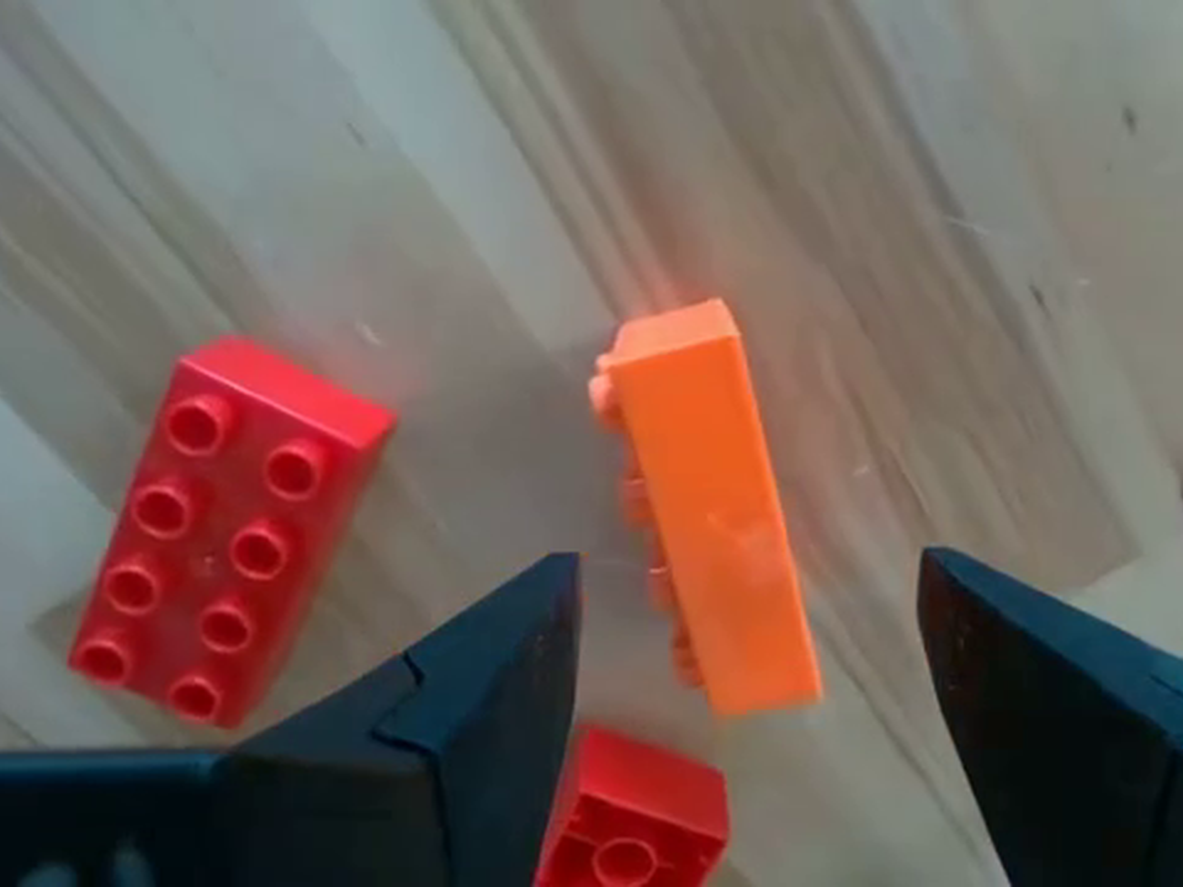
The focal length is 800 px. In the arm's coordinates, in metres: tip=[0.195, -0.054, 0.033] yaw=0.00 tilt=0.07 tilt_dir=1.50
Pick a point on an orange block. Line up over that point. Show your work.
Orange block: pixel (713, 503)
Spot straight below the gripper: (748, 525)
Gap right in the picture ≈ -0.005 m
Gap up in the picture ≈ 0.004 m
Picture right, in the arm's axes = (cos(yaw), sin(yaw)) = (cos(0.00), sin(0.00)) = (1.000, 0.000)
Picture up, in the arm's axes = (-sin(yaw), cos(yaw)) = (0.000, 1.000)
Move = gap right × picture right + gap up × picture up = -0.005 × (1.000, 0.000) + 0.004 × (0.000, 1.000) = (-0.005, 0.004) m
Goal = tip + move = (0.195, -0.054) + (-0.005, 0.004) = (0.190, -0.050) m
Distance to move = √((-0.005)² + 0.004²) = 0.006 m
Lined up already (within 0.02 m)? 0.006 < 0.02, so yes
